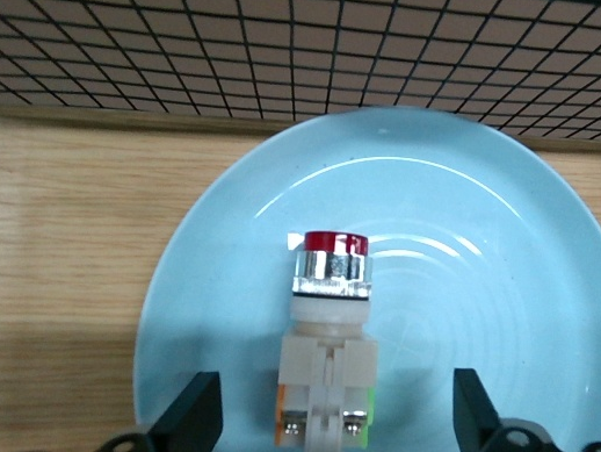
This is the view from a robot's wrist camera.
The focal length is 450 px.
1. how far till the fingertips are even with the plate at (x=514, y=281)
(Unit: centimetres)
about 3.3 cm
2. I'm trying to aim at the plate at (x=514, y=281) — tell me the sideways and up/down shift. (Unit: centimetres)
right by 7.4 cm / up by 3.1 cm
